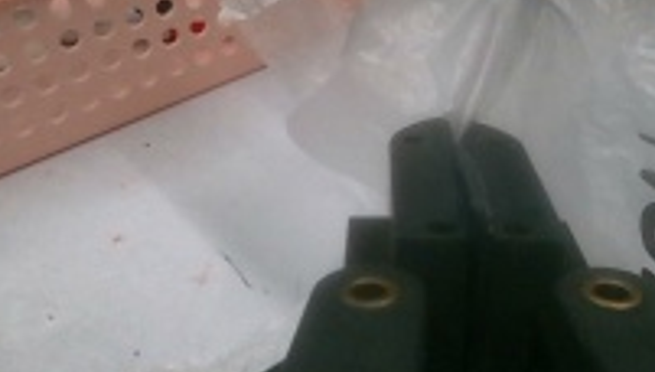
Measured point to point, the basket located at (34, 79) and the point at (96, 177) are 4.8 centimetres apart.
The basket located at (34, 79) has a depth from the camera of 30.8 centimetres.
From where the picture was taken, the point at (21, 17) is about 29.2 centimetres away.
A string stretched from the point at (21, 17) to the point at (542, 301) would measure 27.3 centimetres.
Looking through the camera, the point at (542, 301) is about 7.5 centimetres away.
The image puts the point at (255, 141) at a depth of 33.6 centimetres.
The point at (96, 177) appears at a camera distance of 32.3 centimetres.
